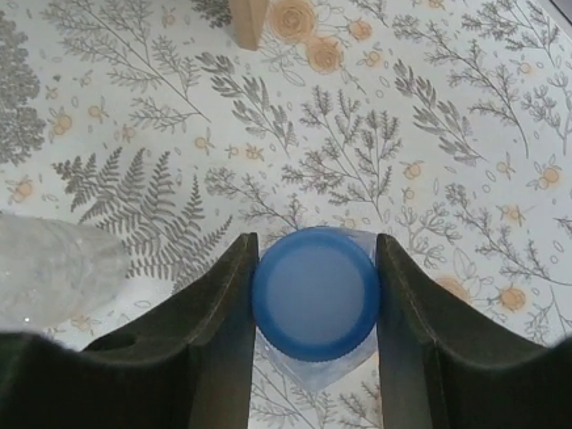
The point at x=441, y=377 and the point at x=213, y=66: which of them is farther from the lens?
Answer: The point at x=213, y=66
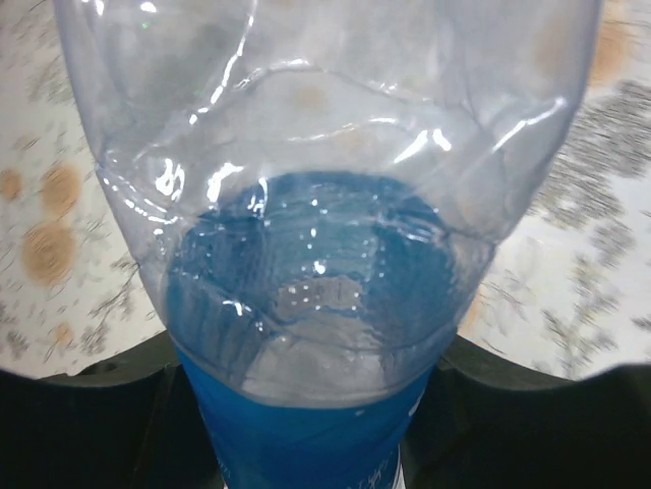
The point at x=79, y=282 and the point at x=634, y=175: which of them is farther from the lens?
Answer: The point at x=79, y=282
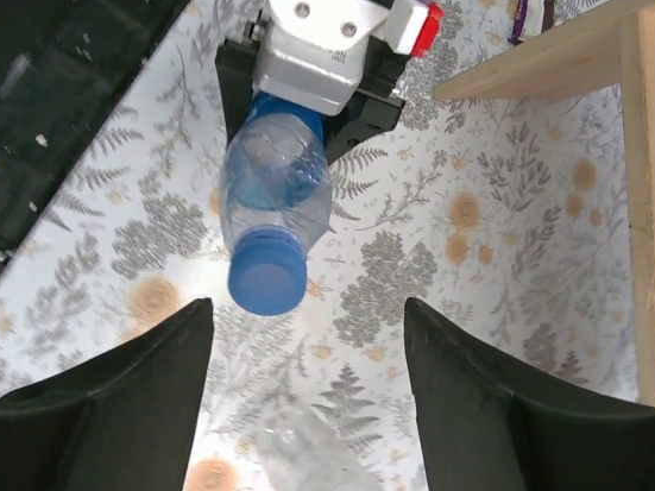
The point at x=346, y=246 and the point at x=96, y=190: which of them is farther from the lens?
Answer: The point at x=346, y=246
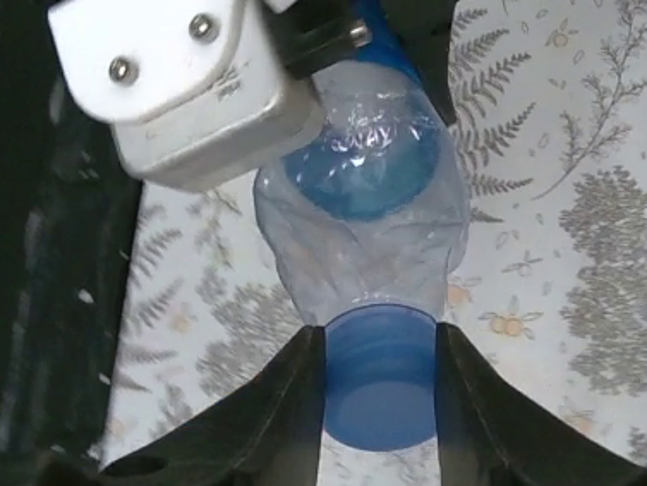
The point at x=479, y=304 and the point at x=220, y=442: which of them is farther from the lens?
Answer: The point at x=479, y=304
